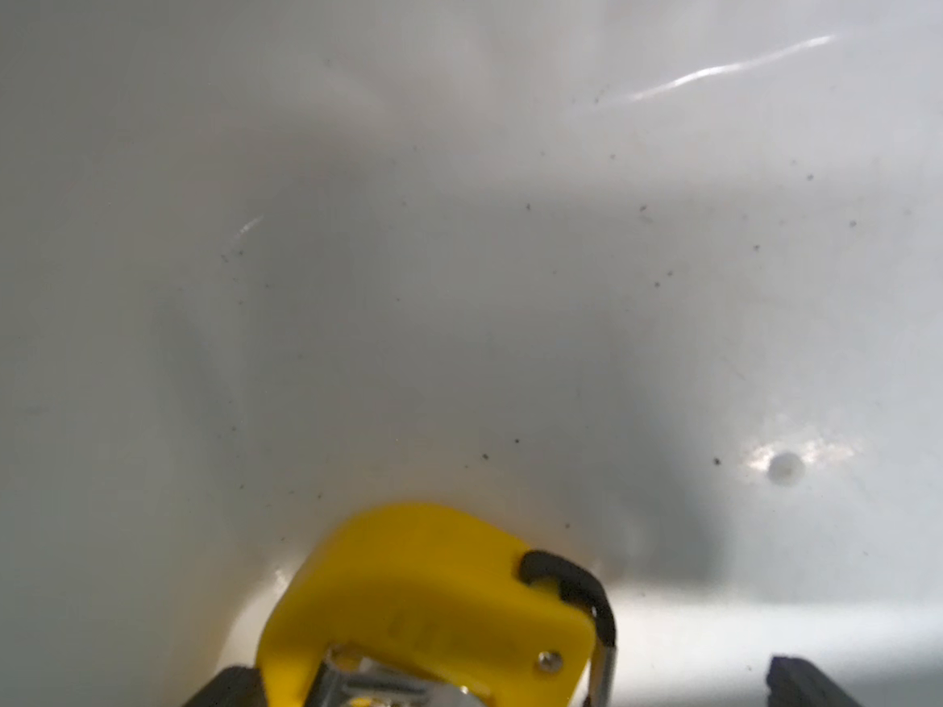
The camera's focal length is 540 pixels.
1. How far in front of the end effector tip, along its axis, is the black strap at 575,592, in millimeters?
9 mm
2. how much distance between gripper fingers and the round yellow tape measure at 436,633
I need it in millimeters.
16 mm
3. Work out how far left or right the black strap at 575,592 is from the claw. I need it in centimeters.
right 1.2 cm
